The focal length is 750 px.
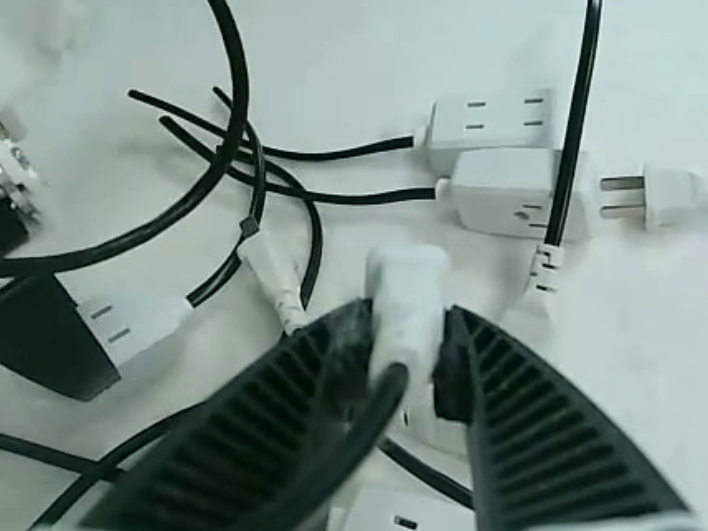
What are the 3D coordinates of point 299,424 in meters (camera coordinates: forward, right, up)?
(0.105, -0.007, -0.021)

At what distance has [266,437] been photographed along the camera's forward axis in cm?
10.1

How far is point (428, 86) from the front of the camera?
0.315m

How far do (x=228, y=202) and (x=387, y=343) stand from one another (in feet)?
0.641

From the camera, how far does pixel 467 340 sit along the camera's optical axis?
0.121 meters

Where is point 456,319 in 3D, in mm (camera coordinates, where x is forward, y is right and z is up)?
(128, 17, -9)

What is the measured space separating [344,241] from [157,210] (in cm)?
8.3

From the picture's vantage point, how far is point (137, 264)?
0.297 meters

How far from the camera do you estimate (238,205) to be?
0.303 meters

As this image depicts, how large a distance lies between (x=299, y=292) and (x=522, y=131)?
9.9cm

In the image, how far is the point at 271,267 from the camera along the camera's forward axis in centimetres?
27.8

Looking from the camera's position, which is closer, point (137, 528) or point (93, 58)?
point (137, 528)

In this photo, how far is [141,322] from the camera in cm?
26.0

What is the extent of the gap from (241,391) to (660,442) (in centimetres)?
15.5

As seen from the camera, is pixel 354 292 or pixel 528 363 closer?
pixel 528 363

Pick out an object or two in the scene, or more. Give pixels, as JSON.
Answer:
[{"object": "white plug", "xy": [410, 284]}]

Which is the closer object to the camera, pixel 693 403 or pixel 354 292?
pixel 693 403

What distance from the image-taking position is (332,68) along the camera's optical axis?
1.098ft
